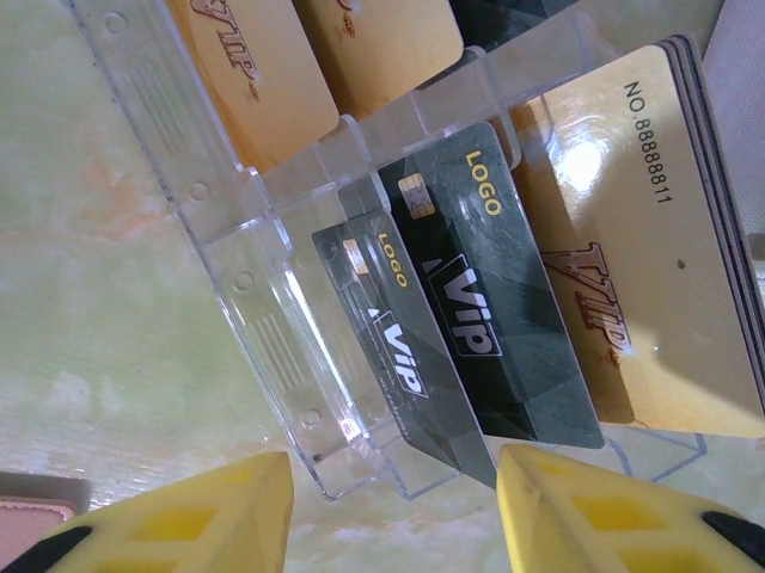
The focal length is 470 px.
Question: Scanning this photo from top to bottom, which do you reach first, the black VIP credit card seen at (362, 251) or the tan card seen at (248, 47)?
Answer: the tan card

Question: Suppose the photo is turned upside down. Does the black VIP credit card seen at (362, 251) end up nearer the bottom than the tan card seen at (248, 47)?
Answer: no

